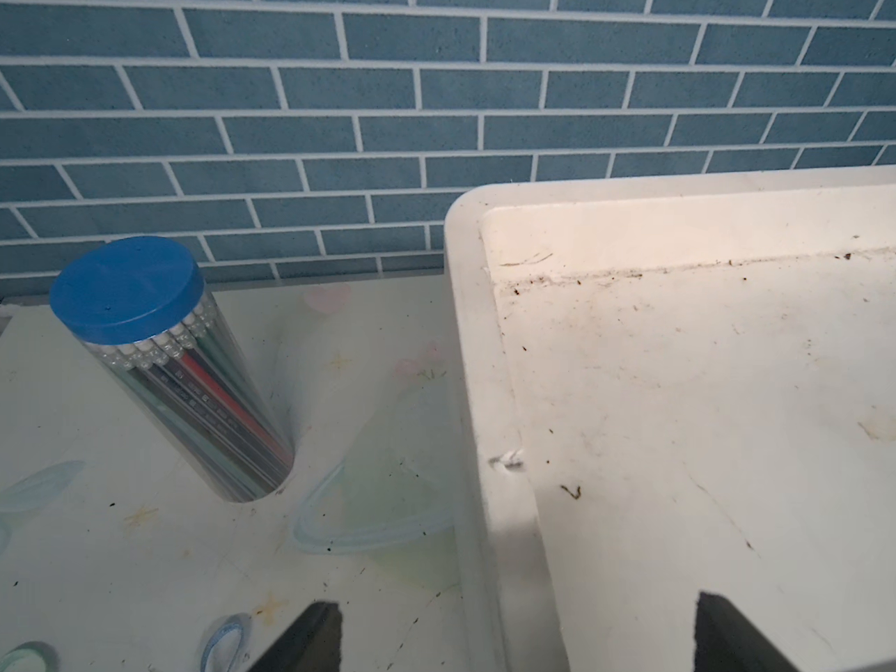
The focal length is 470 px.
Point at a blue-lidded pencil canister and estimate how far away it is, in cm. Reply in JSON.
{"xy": [133, 301], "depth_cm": 24.6}
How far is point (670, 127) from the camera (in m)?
0.51
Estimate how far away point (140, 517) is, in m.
0.37
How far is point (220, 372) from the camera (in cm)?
29.7
